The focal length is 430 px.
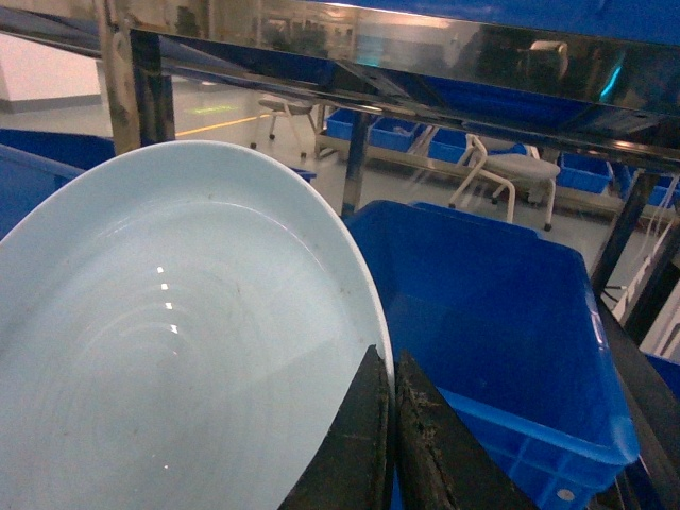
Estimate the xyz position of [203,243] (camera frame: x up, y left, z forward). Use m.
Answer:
(0.007, 0.049, 0.148)

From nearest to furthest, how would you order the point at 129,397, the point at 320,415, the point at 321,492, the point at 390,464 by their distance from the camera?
the point at 321,492 → the point at 390,464 → the point at 320,415 → the point at 129,397

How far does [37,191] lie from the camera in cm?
65.1

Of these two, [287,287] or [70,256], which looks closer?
[287,287]

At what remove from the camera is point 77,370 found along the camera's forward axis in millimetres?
147

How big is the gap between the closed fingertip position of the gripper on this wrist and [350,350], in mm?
15

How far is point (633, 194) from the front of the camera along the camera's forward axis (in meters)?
0.943

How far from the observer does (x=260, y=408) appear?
0.398 feet

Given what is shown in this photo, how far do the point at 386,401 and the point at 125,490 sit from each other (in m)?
0.091

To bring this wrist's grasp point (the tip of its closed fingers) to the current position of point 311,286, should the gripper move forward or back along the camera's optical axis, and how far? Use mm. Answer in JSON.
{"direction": "forward", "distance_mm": 25}

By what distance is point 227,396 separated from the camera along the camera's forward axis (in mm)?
126

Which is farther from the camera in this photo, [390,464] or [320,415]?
[320,415]

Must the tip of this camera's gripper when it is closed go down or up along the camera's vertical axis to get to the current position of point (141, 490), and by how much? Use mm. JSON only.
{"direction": "down", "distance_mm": 42}

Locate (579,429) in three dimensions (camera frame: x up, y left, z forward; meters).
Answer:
(-0.141, -0.200, 0.362)

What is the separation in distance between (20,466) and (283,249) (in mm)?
108

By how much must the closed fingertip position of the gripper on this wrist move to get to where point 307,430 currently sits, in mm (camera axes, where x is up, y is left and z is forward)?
(-21, 19, 12)

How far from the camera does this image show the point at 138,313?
0.488 ft

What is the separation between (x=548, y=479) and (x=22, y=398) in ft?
1.010

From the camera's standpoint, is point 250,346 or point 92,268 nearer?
point 250,346

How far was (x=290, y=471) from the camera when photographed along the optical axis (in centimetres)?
11.1

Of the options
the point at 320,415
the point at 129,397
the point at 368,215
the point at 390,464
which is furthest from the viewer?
the point at 368,215

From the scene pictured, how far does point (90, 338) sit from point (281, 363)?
7.7cm

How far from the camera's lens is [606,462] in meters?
0.265

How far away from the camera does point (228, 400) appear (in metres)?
0.125

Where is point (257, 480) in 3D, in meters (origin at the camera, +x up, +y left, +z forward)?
(-0.057, 0.023, 0.112)

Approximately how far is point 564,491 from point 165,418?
286 millimetres

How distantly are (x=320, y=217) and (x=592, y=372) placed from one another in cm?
36.7
